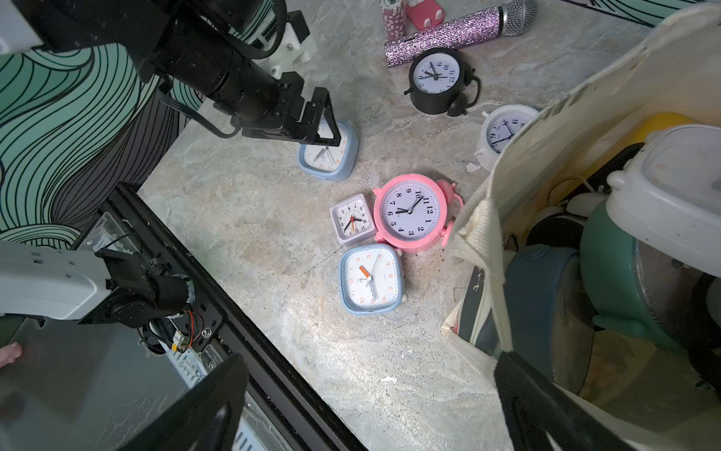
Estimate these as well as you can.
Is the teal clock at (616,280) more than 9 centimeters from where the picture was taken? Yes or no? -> yes
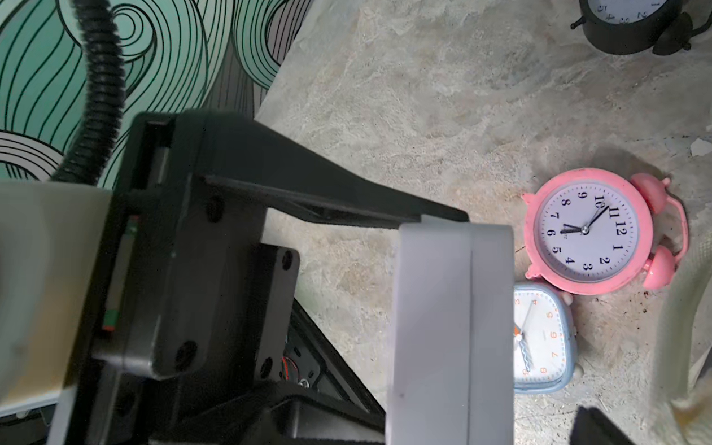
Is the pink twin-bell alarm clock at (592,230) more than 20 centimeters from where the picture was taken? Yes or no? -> yes
